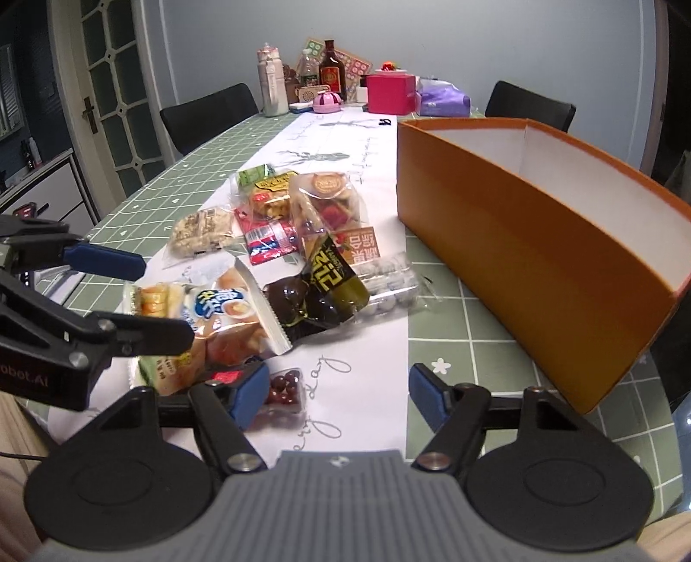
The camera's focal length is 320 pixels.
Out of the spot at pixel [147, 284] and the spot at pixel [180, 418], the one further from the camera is the spot at pixel [147, 284].
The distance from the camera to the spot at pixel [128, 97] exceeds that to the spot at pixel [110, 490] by 117.6 centimetres.
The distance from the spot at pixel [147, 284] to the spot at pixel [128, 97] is 166.2 centimetres.
